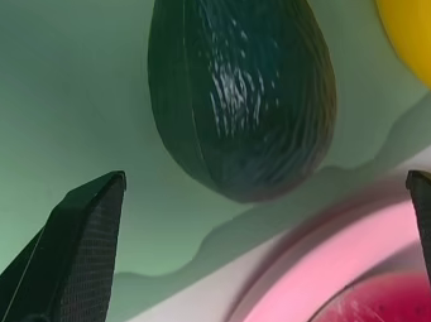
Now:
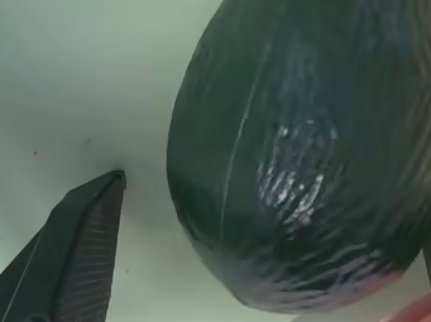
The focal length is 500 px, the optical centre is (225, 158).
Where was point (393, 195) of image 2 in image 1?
[279, 123]
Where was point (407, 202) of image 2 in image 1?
[289, 129]
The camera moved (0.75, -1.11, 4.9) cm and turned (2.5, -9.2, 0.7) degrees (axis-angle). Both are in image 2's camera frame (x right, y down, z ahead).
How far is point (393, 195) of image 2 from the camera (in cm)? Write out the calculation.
Same point in image 1: (279, 123)
Lens distortion: small
Corrected for the turn = (279, 123) rotated by (-2.5, 9.2, -0.7) degrees = (362, 143)
Disparity in y = 143 − 195 = -52 px
Pixels from centre = 143 − 158 = -15 px
Depth = (focal length × move down − pixels from centre × move ahead) ÷ disparity = (500 × (-1.11) − (-15) × 4.9) ÷ (-52) = (-555 − (-73.5)) ÷ (-52) = -481.5 ÷ (-52) = 9.3 cm
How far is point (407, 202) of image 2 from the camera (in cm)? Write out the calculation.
Same point in image 1: (289, 129)
Lens distortion: small
Corrected for the turn = (289, 129) rotated by (-2.5, 9.2, -0.7) degrees = (373, 149)
Disparity in y = 149 − 202 = -53 px
Pixels from centre = 149 − 158 = -9 px
Depth = (focal length × move down − pixels from centre × move ahead) ÷ disparity = (500 × (-1.11) − (-9) × 4.9) ÷ (-53) = (-555 − (-44.1)) ÷ (-53) = -510.9 ÷ (-53) = 9.6 cm
